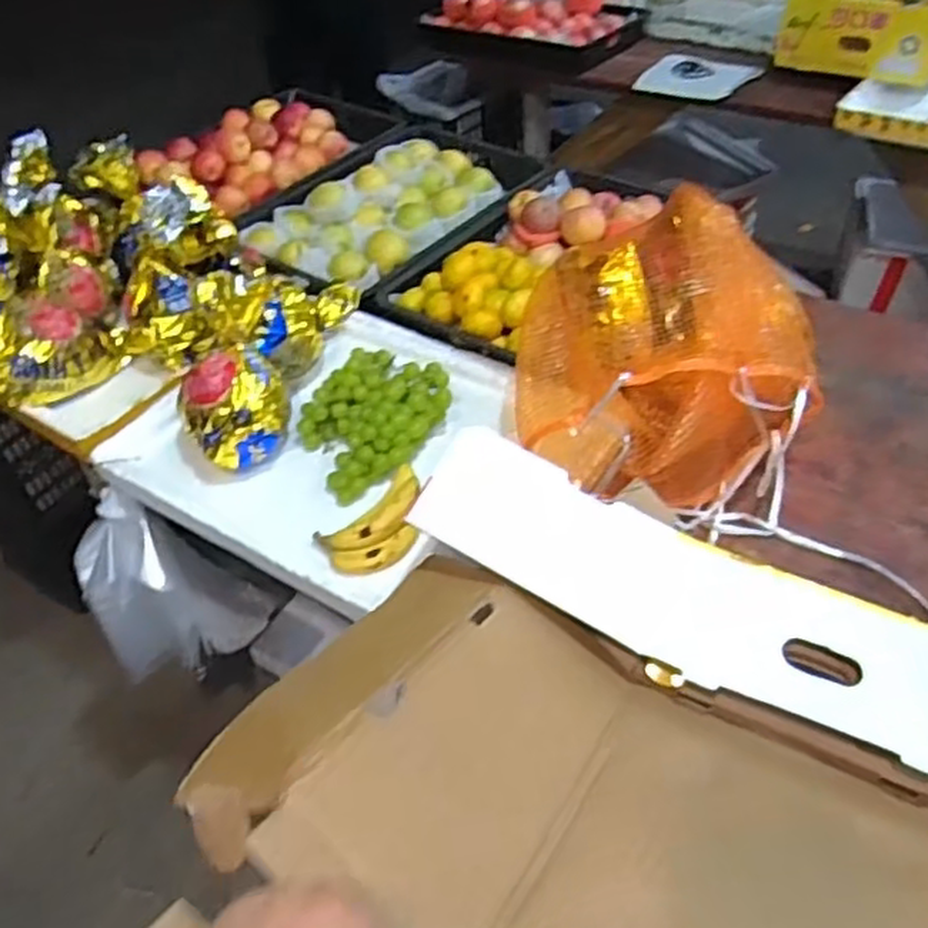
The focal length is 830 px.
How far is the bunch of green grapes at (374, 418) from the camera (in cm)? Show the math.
Edges: (445, 371), (327, 489)
True size ~ 22.8 cm
Size in the image = sqrt((445 - 327)**2 + (489 - 371)**2) = 167 px
Distance from the camera = focal length * true size / size in the image = 830 * 22.8 / 167 = 113.3 cm
